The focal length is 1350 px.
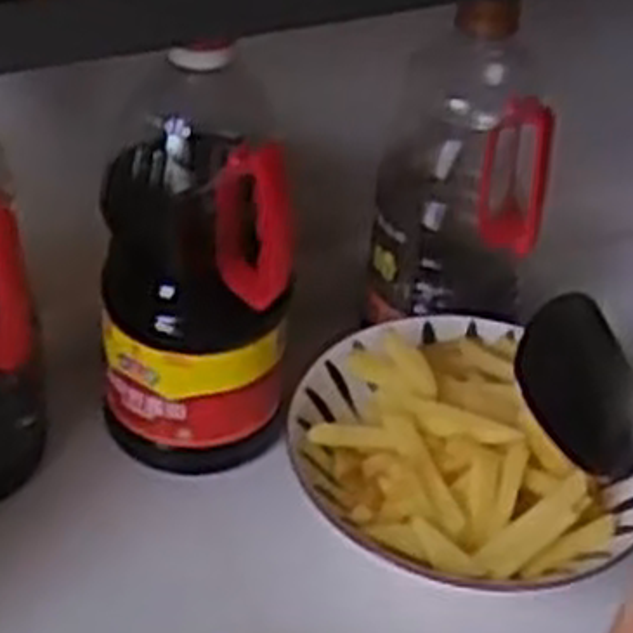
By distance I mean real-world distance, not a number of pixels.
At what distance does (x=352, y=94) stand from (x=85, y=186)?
0.546 ft

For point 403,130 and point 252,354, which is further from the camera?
point 403,130

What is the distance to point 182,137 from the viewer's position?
66.5 cm

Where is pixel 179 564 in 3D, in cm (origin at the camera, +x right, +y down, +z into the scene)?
(-7.3, 13.1, 72.8)

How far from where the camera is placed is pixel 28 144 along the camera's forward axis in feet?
2.506

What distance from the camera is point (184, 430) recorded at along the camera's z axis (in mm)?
759

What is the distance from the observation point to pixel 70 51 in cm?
58.2

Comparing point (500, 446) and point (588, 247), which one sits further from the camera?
point (588, 247)

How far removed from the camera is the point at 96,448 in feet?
2.558

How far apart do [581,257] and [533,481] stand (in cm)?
28.6

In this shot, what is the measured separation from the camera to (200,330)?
722 mm

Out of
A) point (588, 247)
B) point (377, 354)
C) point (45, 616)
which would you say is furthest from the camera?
point (588, 247)

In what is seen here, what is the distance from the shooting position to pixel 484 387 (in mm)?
758

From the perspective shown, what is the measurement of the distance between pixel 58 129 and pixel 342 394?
0.724 ft

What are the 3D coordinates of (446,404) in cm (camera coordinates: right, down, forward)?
(7.0, 4.7, 73.6)

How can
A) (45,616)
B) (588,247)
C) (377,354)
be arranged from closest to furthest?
(45,616)
(377,354)
(588,247)

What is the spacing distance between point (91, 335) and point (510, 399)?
0.261 meters

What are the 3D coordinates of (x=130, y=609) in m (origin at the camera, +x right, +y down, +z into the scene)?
(-0.096, 0.150, 0.704)

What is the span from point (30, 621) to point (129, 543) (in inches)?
2.74

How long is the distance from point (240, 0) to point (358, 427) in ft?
0.826

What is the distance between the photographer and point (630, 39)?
0.870 metres

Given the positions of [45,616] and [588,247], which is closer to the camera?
[45,616]

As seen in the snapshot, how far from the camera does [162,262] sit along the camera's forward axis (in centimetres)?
70.3
